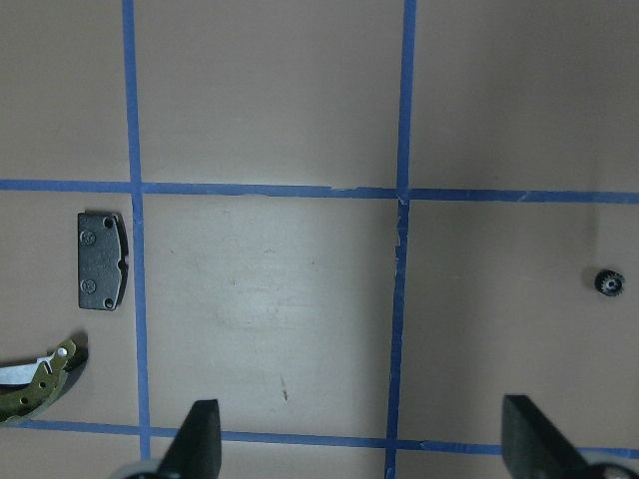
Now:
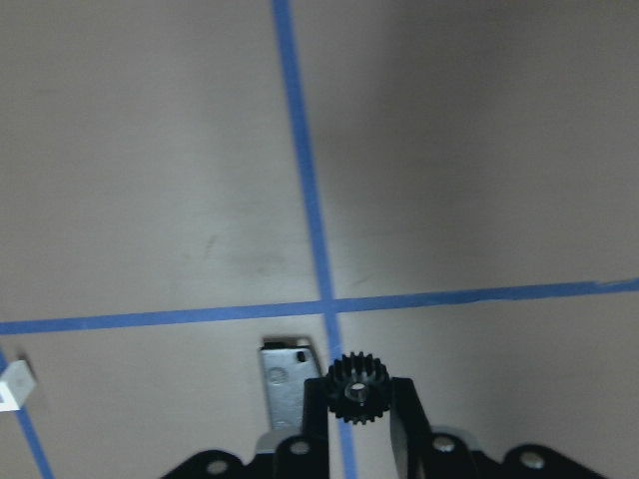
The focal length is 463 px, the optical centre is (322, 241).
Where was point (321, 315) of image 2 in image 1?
[129, 194]
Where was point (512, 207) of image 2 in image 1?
[267, 121]
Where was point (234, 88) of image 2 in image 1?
[82, 16]
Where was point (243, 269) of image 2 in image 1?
[75, 150]
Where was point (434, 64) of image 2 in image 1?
[213, 14]
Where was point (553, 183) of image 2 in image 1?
[295, 106]
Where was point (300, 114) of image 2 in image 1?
[123, 38]
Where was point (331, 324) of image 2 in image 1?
[136, 202]
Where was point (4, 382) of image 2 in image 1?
out of view
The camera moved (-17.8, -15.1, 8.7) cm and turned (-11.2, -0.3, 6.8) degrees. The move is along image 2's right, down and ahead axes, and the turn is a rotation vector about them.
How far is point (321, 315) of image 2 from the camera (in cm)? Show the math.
Match in image 1: (129, 194)
Lens distortion: small
Corrected for the turn = (129, 194) rotated by (11.2, 0.3, -6.8) degrees = (115, 124)
Disparity in x = 115 - 321 = -206 px
Pixels from centre = 115 - 322 = -207 px
Depth = (focal length * move right - pixels from centre * move ahead) / disparity = (463 * (-17.8) - (-207) * 8.7) / (-206) = (-8241.4 - (-1800.9)) / (-206) = -6440.5 / (-206) = 31.3 cm
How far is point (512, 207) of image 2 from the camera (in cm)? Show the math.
Match in image 1: (267, 121)
Lens distortion: small
Corrected for the turn = (267, 121) rotated by (11.2, 0.3, -6.8) degrees = (245, 26)
Disparity in x = 245 - 512 = -267 px
Pixels from centre = 245 - 322 = -77 px
Depth = (focal length * move right - pixels from centre * move ahead) / disparity = (463 * (-17.8) - (-77) * 8.7) / (-267) = (-8241.4 - (-669.9)) / (-267) = -7571.5 / (-267) = 28.4 cm
